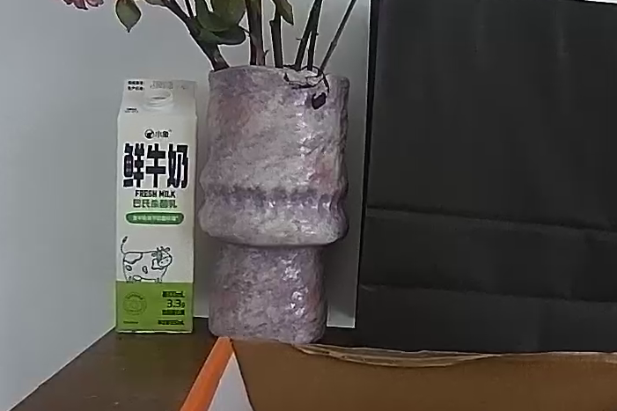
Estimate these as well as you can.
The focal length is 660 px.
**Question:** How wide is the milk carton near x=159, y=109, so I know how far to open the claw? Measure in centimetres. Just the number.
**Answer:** 7.0

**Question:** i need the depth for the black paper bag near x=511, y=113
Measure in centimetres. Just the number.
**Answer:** 52.2

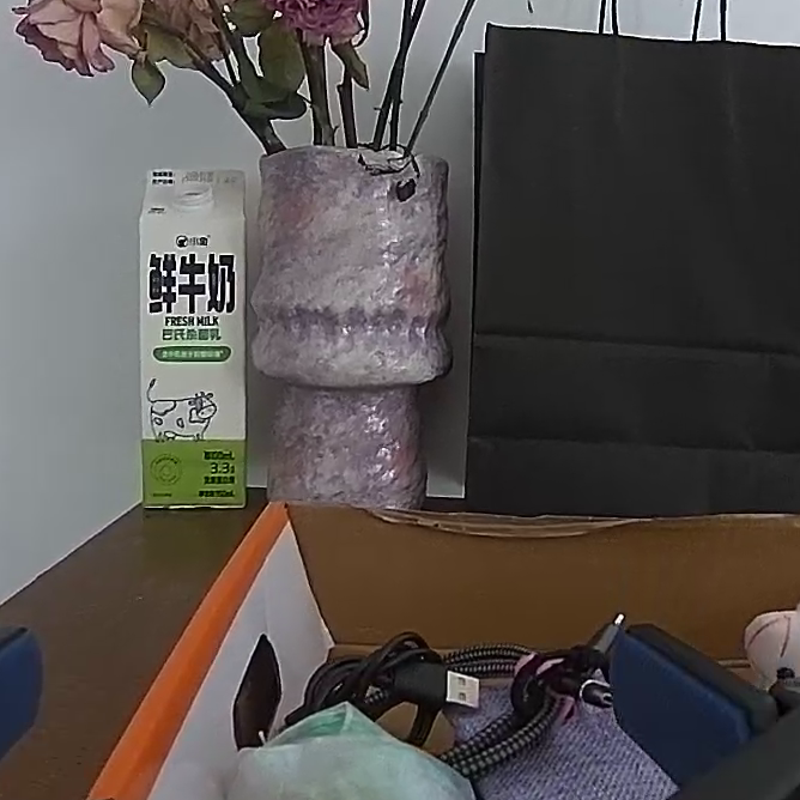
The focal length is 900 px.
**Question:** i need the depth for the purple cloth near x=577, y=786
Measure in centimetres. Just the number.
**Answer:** 22.5

